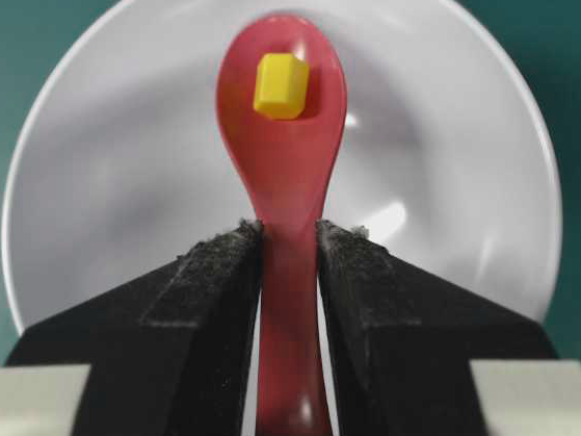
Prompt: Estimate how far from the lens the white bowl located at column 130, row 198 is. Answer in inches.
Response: Looking through the camera, the white bowl located at column 130, row 198 is about 8.9in away.

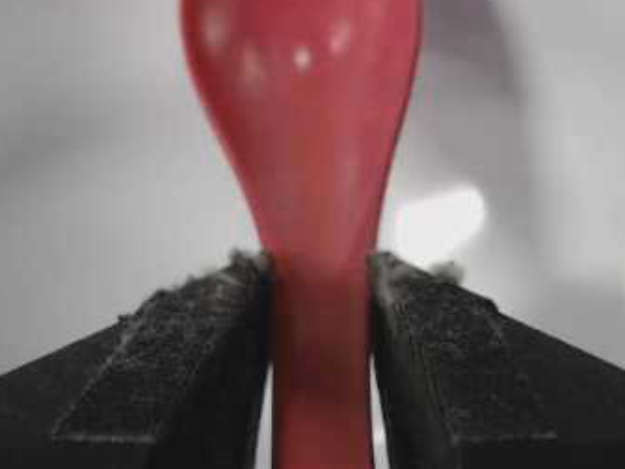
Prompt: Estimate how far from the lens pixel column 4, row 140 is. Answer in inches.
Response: Looking through the camera, pixel column 4, row 140 is about 8.5in away.

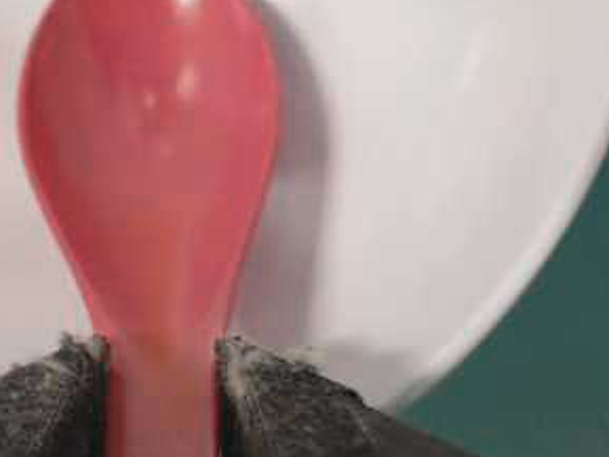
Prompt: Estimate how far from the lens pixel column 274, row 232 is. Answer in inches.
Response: Looking through the camera, pixel column 274, row 232 is about 7.4in away.

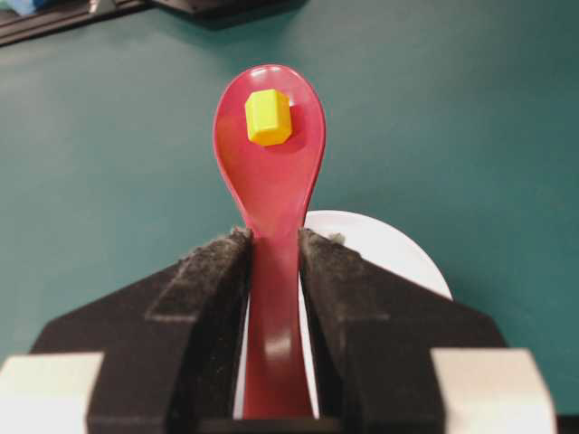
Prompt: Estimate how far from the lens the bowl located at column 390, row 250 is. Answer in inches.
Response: Looking through the camera, the bowl located at column 390, row 250 is about 14.4in away.

